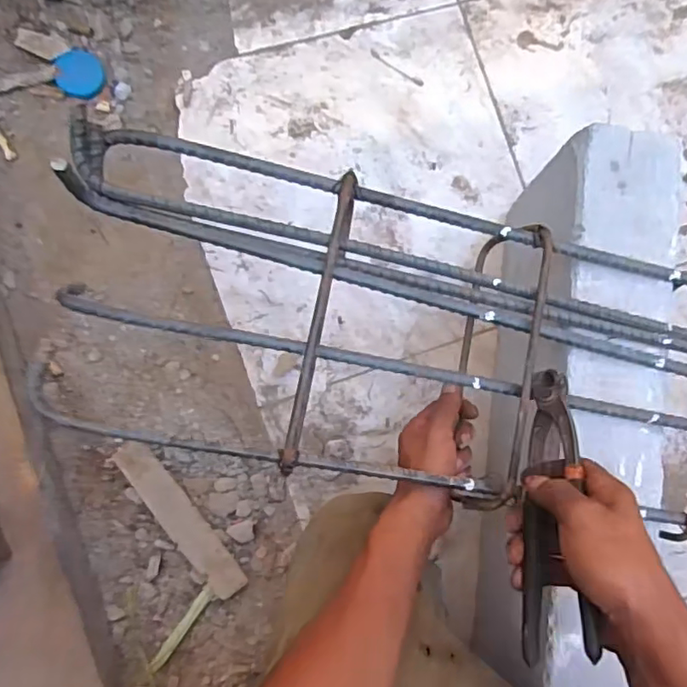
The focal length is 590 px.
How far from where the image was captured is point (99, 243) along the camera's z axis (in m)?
0.72

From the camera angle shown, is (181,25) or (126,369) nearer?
(126,369)

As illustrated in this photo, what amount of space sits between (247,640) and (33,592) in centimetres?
22.4

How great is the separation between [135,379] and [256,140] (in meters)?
0.31

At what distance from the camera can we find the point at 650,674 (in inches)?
11.47

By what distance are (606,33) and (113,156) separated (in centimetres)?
63.3

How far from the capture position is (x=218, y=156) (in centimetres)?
49.6

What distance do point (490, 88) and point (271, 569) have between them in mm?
647

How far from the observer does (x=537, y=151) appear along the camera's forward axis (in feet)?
2.52

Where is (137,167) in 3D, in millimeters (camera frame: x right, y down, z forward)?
(-233, -194, 724)

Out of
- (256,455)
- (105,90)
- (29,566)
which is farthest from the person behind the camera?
(105,90)

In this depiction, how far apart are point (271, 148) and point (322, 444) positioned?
353 mm

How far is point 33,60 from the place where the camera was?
746 mm

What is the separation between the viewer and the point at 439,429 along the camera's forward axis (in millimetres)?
513

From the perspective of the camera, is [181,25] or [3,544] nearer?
[3,544]

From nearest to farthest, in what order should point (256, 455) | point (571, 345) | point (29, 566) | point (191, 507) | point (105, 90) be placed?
point (256, 455)
point (571, 345)
point (29, 566)
point (191, 507)
point (105, 90)

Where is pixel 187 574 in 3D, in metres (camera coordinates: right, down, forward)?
(-0.174, 0.262, 0.639)

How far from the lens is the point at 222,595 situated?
624mm

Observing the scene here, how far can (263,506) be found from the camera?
657 mm

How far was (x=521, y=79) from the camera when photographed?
785 mm

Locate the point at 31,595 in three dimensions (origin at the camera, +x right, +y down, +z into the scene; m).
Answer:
(-0.302, 0.247, 0.558)

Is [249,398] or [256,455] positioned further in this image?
[249,398]

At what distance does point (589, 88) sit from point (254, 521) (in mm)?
686
